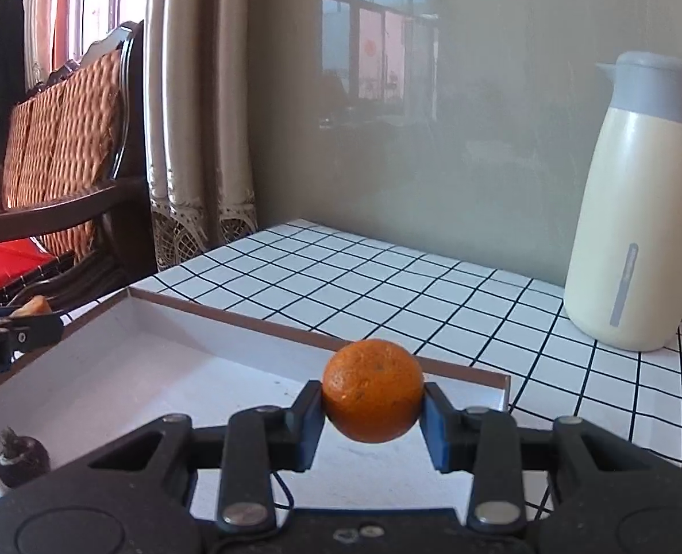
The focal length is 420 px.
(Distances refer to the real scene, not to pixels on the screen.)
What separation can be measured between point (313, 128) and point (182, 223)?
0.861ft

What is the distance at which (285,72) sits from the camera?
63.8cm

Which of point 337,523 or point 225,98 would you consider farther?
point 225,98

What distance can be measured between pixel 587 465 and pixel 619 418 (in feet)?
0.871

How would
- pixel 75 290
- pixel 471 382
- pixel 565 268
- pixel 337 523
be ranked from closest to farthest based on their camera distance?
pixel 337 523 < pixel 471 382 < pixel 565 268 < pixel 75 290

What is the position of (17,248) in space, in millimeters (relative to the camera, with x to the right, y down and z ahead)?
(-804, -76, 837)

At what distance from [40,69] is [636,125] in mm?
2099

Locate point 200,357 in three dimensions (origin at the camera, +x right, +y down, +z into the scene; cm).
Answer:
(-11.8, 6.6, 34.1)

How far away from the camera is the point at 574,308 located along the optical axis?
376 millimetres

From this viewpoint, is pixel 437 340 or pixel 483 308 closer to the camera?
pixel 437 340

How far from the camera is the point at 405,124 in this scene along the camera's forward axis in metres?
0.546

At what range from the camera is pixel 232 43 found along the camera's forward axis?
1.920ft

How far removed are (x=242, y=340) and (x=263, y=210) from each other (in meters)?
0.473

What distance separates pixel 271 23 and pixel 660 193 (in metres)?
0.626

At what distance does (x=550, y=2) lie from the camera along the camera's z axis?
0.374 metres

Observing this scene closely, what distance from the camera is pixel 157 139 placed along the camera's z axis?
64.3 cm

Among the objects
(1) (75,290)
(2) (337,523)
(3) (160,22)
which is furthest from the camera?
(1) (75,290)

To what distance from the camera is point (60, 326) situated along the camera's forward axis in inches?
8.50

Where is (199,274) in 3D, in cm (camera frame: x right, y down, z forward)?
(-17.2, -0.4, 50.2)

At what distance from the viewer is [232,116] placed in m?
0.636

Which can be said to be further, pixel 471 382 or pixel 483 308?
pixel 483 308

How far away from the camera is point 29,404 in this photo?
26.1cm

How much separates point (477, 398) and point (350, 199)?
0.438 meters
